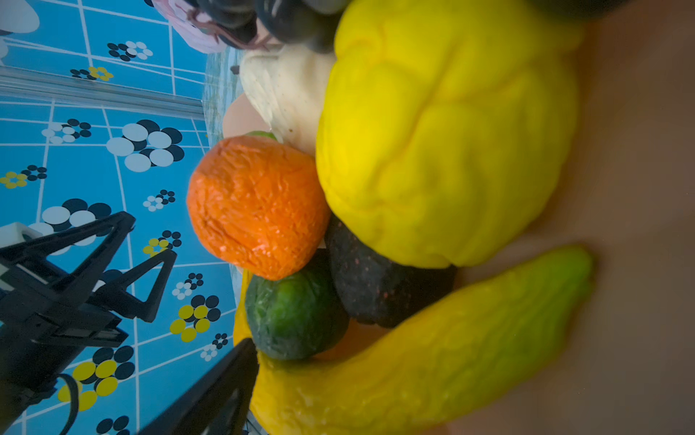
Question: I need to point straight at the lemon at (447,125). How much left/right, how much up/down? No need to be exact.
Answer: 1 in right and 3 in up should do it.

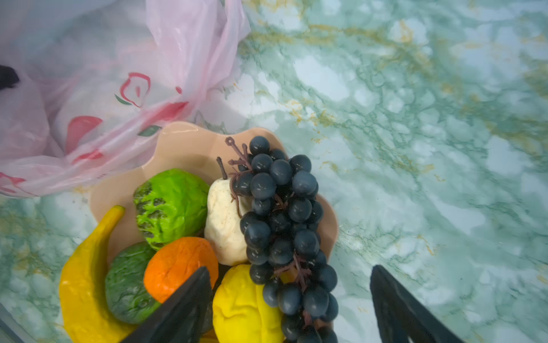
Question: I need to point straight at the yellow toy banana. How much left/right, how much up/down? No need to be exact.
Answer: 6 in left and 4 in down should do it.

